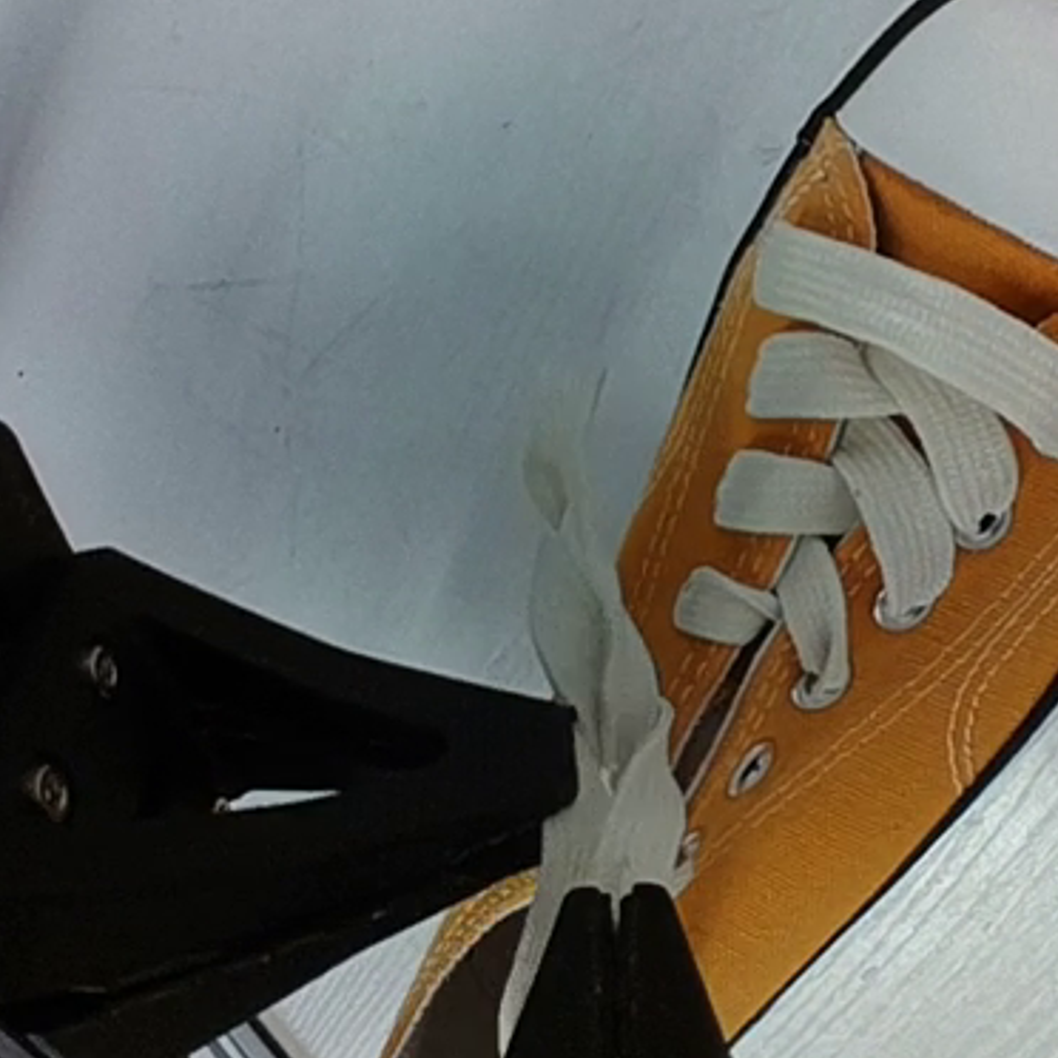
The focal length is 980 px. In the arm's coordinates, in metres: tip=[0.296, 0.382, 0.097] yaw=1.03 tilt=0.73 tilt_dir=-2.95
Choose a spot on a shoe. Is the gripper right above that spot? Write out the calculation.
Shoe: pixel (968, 393)
Where the gripper would land: (820, 779)
Error right in the image ≈ 0.024 m
Error up in the image ≈ 0.057 m
Image right, in the arm's axes = (cos(yaw), sin(yaw)) = (cos(1.03), sin(1.03)) = (0.515, 0.857)
Image up, in the arm's axes = (-sin(yaw), cos(yaw)) = (-0.857, 0.515)
Move = error right * image right + error up * image up = 0.024 * (0.515, 0.857) + 0.057 * (-0.857, 0.515) = (-0.036, 0.050) m
Target = tip + move = (0.296, 0.382) + (-0.036, 0.050) = (0.260, 0.432) m
Distance to move = sqrt((-0.036)^2 + 0.050^2) = 0.062 m
Lined up (within 0.02 m)? 0.062 >= 0.02, so no
